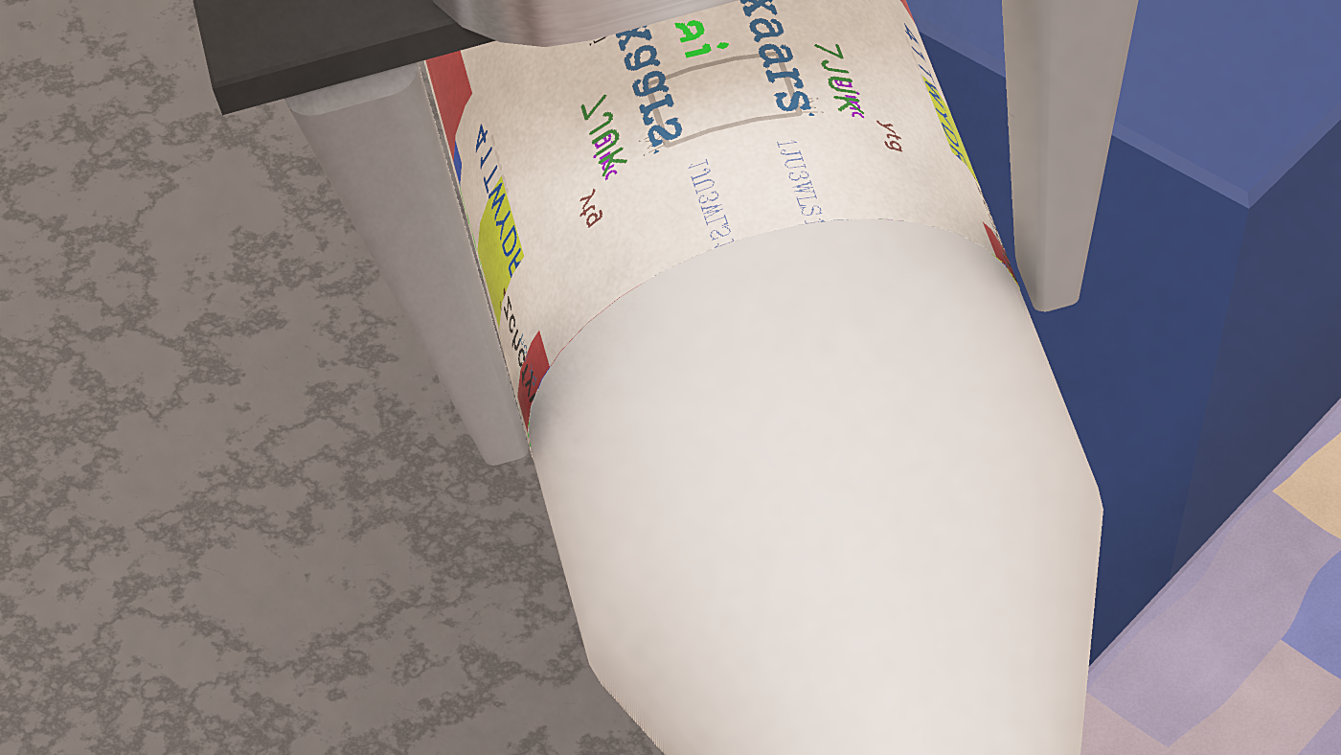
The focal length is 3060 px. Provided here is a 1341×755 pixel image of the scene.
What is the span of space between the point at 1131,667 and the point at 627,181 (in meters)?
0.43

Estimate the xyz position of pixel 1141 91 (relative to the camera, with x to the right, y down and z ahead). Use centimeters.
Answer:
(19.9, -12.1, 129.4)

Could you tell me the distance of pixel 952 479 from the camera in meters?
0.40

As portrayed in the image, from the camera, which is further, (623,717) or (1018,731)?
(623,717)

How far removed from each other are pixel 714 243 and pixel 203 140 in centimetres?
184.3

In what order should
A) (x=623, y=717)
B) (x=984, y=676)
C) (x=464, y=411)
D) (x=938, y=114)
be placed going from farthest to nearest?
(x=623, y=717)
(x=938, y=114)
(x=464, y=411)
(x=984, y=676)

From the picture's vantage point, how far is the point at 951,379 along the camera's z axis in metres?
0.41

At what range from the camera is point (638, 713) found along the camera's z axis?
0.42 meters

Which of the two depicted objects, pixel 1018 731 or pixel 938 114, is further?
pixel 938 114

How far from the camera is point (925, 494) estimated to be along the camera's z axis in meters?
0.40

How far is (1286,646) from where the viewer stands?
2.734 ft

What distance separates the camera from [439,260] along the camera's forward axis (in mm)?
391

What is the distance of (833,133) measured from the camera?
433mm

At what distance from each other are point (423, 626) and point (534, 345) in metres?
1.50

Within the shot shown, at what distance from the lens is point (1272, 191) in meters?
1.26

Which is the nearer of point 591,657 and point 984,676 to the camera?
point 984,676

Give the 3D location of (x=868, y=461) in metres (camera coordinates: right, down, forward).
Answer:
(0.026, 0.011, 0.401)

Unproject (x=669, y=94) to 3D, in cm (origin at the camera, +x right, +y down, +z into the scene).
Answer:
(0.0, -4.0, 43.7)

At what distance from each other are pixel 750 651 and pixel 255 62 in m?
0.10

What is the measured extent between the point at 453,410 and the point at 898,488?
5.439 feet

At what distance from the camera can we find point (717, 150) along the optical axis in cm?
43.0

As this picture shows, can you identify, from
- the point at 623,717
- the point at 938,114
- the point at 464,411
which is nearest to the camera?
the point at 464,411
